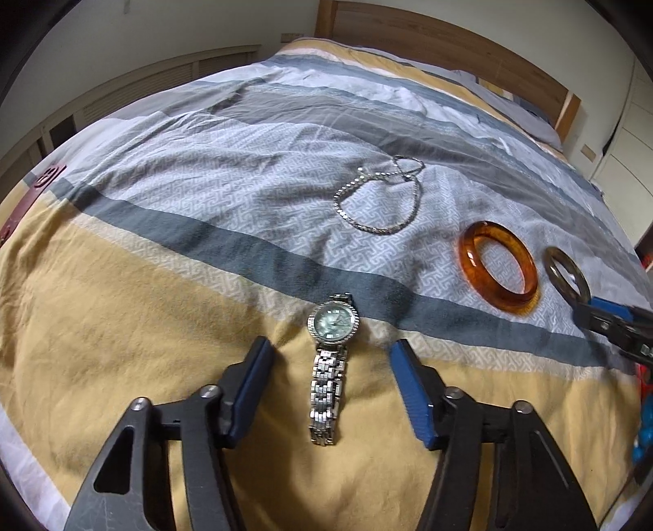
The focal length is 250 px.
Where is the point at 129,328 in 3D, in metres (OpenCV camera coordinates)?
(-0.101, 0.025, 0.093)

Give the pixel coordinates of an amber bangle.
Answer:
(498, 272)

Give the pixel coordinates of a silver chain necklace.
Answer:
(377, 200)

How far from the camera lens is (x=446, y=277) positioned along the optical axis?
14.4 cm

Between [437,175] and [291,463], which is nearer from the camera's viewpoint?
[291,463]

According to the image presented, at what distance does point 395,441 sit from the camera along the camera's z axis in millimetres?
85

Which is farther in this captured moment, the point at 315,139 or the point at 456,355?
the point at 315,139

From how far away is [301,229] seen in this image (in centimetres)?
14.6

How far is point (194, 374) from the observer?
0.293 ft

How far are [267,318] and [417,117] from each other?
440 millimetres

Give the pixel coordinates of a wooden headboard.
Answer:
(449, 36)

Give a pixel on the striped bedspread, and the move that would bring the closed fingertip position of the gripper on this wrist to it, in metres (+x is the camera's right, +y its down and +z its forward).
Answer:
(163, 286), offset (-0.088, -0.031, -0.021)

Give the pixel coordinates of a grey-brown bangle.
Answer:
(565, 272)

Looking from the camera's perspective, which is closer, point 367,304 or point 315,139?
point 367,304

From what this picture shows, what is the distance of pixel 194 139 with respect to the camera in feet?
0.670

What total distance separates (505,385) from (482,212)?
0.157 m

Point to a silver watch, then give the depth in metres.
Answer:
(332,360), 0.107 metres

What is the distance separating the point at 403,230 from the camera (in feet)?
0.529

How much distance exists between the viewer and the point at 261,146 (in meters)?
0.204

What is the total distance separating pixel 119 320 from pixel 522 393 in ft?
0.731

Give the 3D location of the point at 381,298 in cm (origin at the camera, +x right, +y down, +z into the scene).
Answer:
(2.6, 1.0, 12.8)

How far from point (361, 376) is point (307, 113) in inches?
12.23

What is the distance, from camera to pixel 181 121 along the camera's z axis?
8.91 inches
